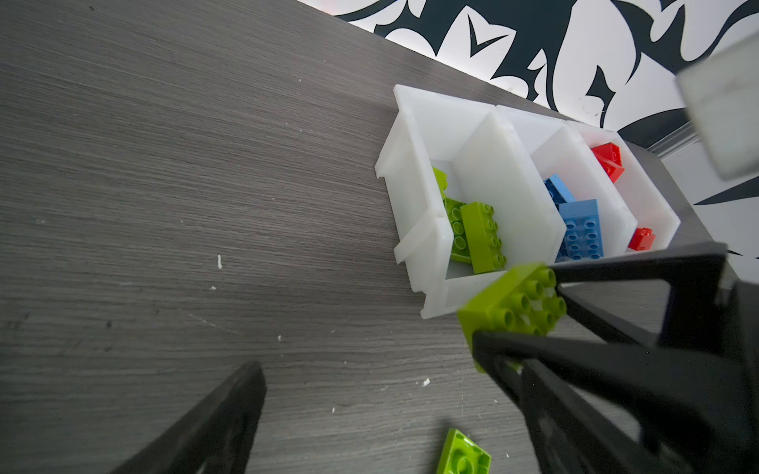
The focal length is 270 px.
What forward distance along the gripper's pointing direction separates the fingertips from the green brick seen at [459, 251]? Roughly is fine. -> 6 inches
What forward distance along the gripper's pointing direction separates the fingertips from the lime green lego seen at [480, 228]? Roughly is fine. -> 6 inches
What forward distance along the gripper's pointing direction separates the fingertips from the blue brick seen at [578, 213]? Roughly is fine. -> 7 inches
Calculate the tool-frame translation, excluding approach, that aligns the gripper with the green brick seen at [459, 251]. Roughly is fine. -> 3 inches right; 2 inches down
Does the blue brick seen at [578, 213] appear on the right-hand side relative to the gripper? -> yes
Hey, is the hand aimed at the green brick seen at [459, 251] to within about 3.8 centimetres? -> no
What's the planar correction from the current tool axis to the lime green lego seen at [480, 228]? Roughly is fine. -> 4 inches right / 1 inch down
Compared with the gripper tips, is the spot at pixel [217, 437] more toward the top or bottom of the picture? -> bottom
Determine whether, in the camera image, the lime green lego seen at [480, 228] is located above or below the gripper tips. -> above
